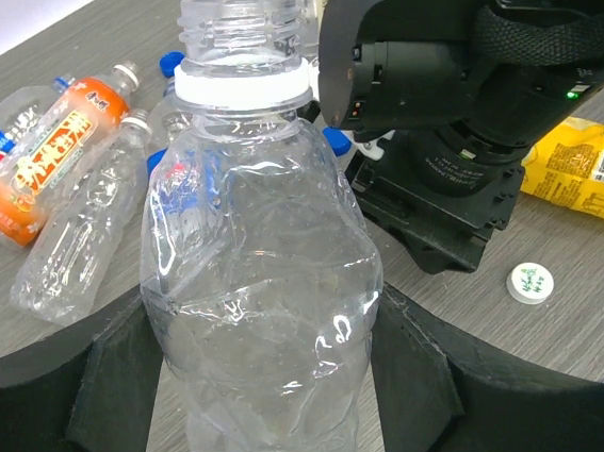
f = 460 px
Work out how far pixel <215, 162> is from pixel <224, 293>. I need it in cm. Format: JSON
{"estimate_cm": 2.9}

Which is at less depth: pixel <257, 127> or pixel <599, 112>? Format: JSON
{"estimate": "pixel <257, 127>"}

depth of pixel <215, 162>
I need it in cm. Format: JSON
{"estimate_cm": 9.7}

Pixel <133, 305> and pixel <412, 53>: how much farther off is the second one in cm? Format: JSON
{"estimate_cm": 6.0}

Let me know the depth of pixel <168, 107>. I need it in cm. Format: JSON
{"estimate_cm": 43.0}

